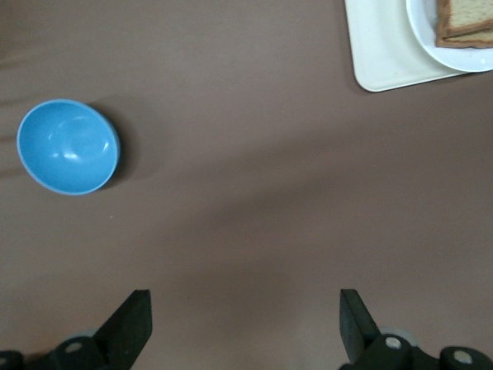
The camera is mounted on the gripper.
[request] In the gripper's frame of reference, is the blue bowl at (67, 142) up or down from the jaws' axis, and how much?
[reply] up by 3.3 in
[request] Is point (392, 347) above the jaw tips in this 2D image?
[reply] no
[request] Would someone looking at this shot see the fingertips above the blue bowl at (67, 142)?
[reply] no
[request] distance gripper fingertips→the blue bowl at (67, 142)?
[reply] 17.3 in
